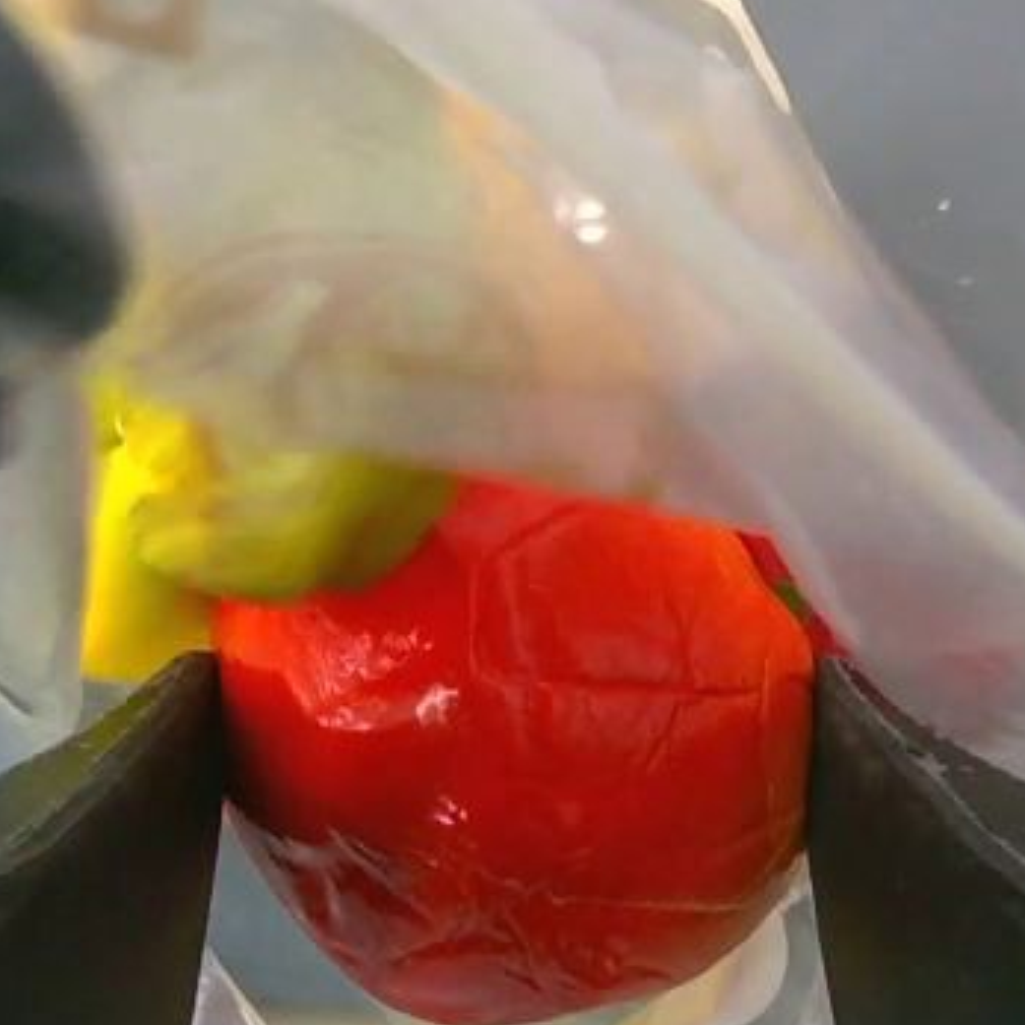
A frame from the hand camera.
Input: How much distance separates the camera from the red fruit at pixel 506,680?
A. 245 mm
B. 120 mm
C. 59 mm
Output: B
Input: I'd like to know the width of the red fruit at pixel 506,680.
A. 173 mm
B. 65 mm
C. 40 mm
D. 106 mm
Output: B
